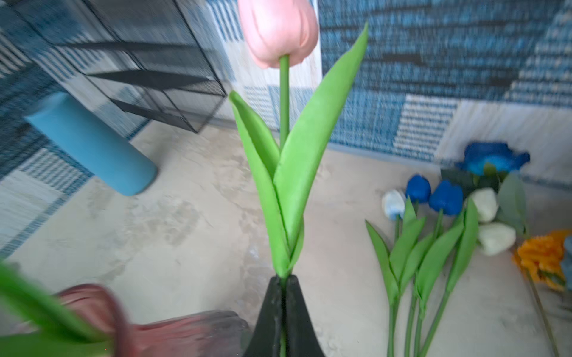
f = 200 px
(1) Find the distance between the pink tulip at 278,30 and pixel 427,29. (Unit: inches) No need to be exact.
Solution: around 11in
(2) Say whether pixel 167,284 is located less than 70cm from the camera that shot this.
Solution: yep
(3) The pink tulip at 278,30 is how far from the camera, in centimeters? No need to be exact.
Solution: around 8cm
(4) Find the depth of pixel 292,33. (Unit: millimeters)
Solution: around 84mm
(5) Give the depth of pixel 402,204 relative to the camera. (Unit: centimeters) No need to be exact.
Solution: around 29cm
